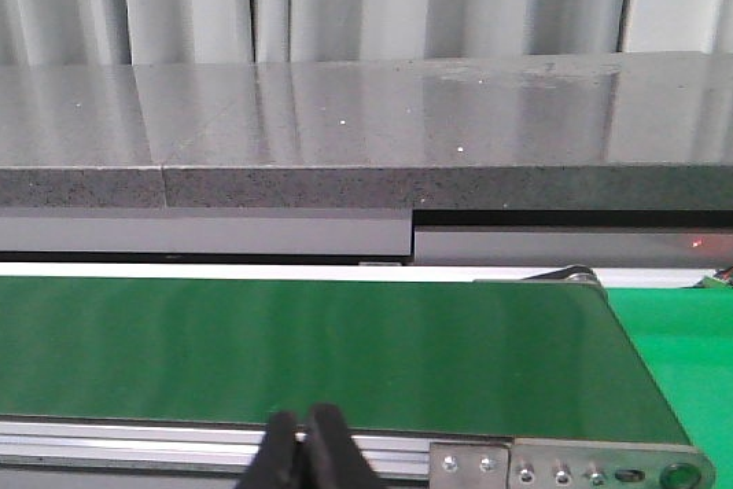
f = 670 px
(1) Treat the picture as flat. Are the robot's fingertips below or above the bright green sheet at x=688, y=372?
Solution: below
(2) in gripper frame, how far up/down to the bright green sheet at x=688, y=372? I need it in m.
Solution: 0.140 down
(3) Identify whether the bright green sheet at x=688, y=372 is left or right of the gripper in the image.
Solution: right
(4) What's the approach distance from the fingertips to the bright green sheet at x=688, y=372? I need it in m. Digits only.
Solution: 0.285
